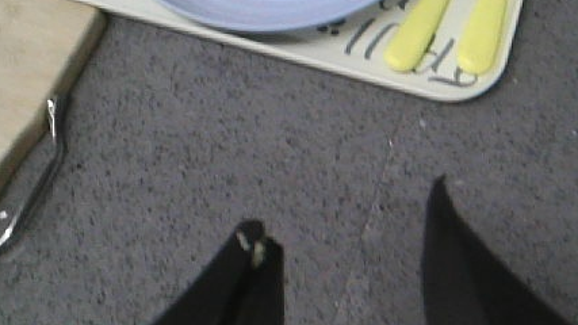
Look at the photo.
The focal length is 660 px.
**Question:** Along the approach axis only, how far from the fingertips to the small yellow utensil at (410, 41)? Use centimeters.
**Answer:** 27.9 centimeters

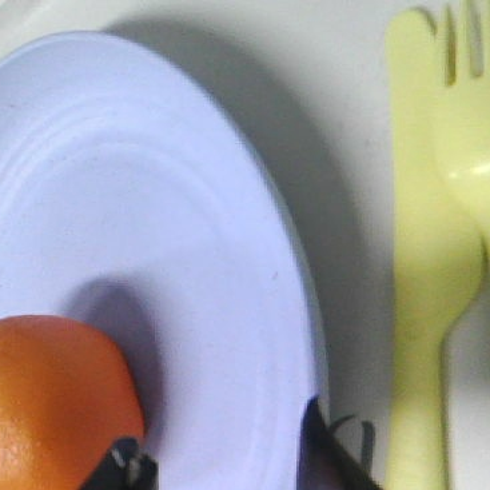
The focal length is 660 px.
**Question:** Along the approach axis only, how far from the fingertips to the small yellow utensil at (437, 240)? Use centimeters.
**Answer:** 5.6 centimeters

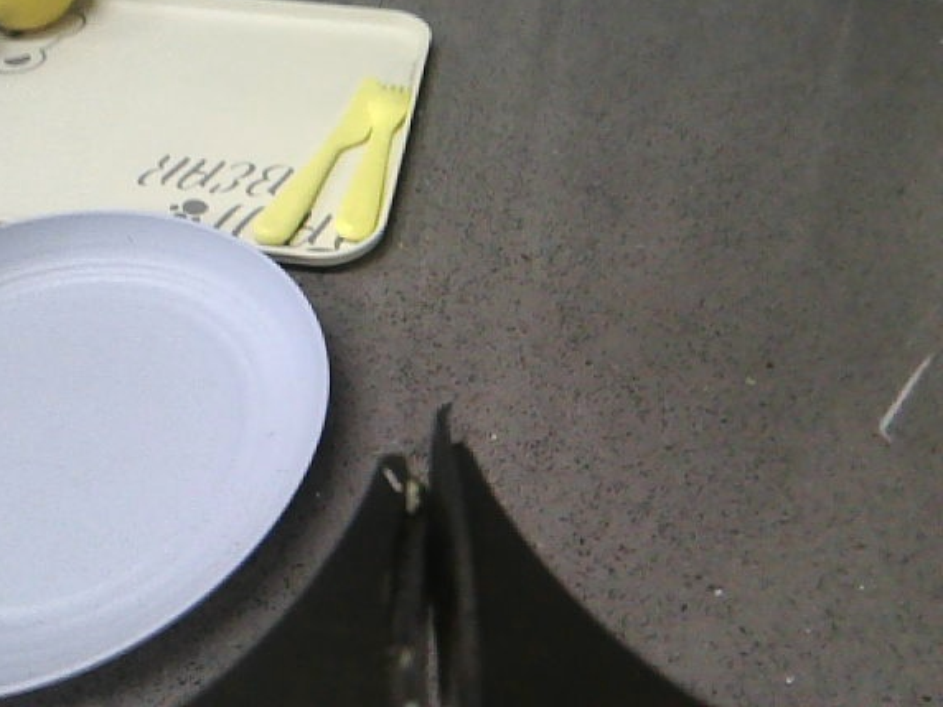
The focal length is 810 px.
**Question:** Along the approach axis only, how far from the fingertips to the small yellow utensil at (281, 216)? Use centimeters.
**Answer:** 31.6 centimeters

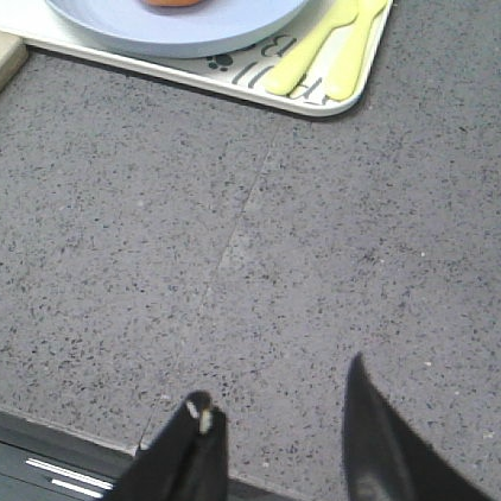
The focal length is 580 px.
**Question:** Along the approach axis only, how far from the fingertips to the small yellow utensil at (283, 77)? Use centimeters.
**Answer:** 34.1 centimeters

